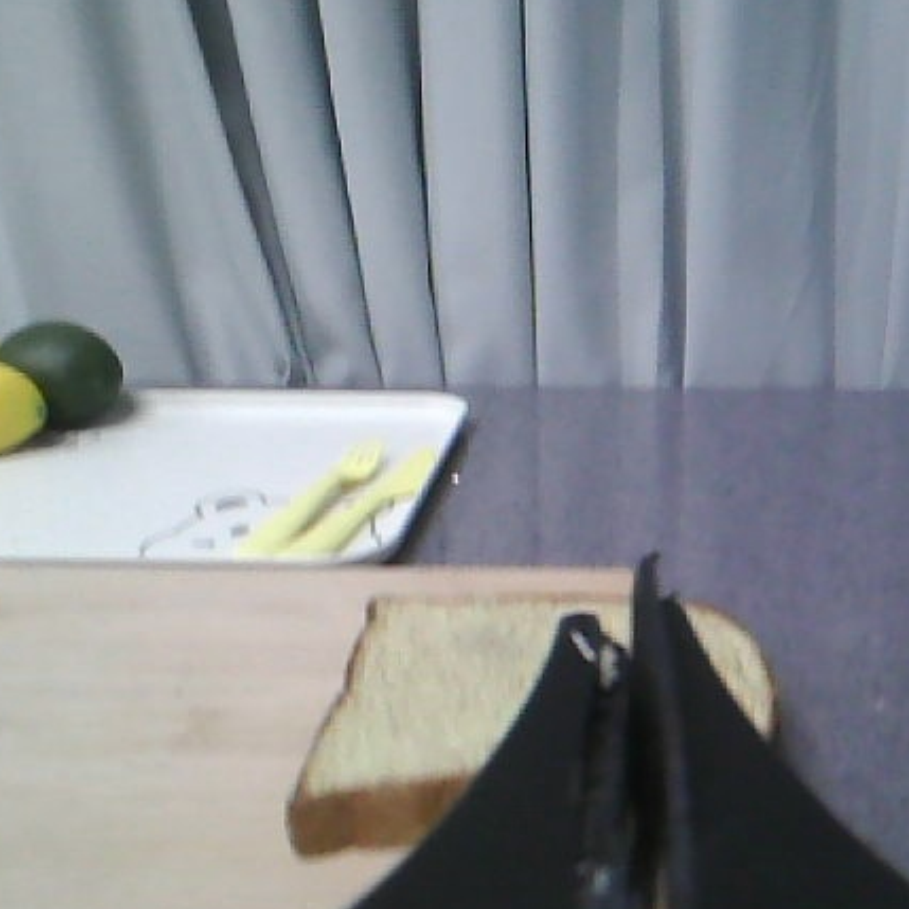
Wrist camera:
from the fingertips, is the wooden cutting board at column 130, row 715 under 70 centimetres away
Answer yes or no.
Yes

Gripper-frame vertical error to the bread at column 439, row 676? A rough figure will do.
It's 13 centimetres down.

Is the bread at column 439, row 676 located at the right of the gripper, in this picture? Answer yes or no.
No

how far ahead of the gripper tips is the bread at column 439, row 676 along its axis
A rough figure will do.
19 centimetres along the approach axis.

